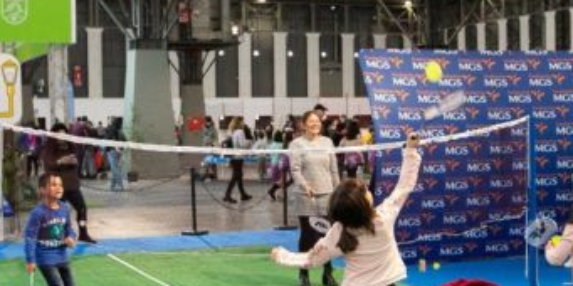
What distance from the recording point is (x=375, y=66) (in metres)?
14.4

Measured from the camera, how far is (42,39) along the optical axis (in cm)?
1843

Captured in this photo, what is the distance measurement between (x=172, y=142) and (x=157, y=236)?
13552 mm

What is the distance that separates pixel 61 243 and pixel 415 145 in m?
3.93

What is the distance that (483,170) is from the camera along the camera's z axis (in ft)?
49.1

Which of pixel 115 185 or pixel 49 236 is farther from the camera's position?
pixel 115 185

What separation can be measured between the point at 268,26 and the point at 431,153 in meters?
42.7

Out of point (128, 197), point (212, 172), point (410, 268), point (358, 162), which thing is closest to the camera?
point (410, 268)

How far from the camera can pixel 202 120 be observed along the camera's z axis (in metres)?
35.2

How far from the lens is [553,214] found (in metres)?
15.2

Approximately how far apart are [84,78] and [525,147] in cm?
3883

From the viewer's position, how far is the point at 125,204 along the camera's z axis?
24897 millimetres

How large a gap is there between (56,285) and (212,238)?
8.43 m

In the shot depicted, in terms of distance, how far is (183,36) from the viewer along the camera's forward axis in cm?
3503

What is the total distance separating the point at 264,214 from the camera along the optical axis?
72.8 feet

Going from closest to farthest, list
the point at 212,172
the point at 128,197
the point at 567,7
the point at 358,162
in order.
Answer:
the point at 358,162 → the point at 128,197 → the point at 212,172 → the point at 567,7

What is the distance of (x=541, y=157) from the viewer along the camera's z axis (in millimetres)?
15261

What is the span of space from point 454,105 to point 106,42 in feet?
142

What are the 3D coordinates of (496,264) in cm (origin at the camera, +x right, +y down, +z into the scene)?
(280, 162, 1478)

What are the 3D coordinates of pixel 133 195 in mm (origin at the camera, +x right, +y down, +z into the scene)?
(-3731, 1300, 27522)

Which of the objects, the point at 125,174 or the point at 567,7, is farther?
the point at 567,7

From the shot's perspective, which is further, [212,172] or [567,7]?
[567,7]

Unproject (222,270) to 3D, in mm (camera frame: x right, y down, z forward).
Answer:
(-825, 1643, 14481)
